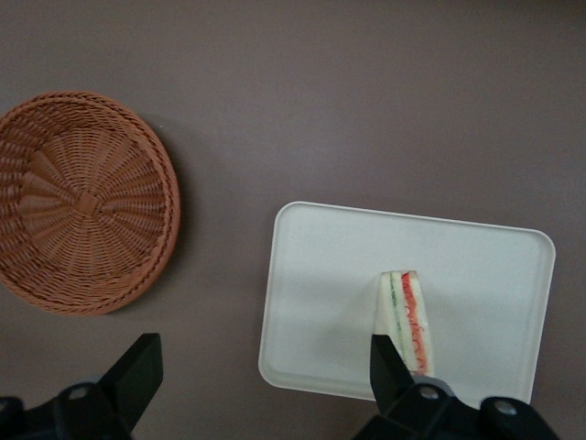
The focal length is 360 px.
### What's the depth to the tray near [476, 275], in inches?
About 18.9 inches.

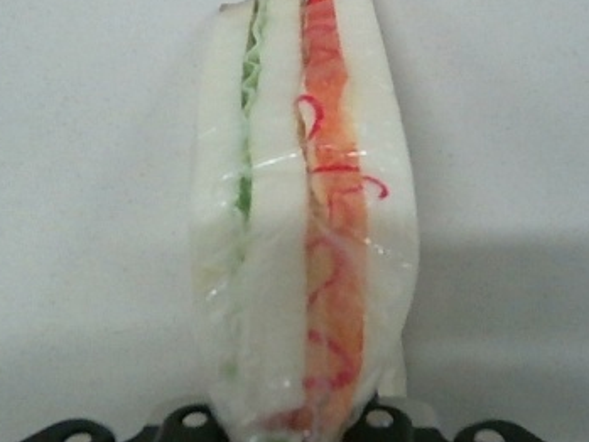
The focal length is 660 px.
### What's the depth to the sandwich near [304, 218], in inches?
About 5.3 inches.

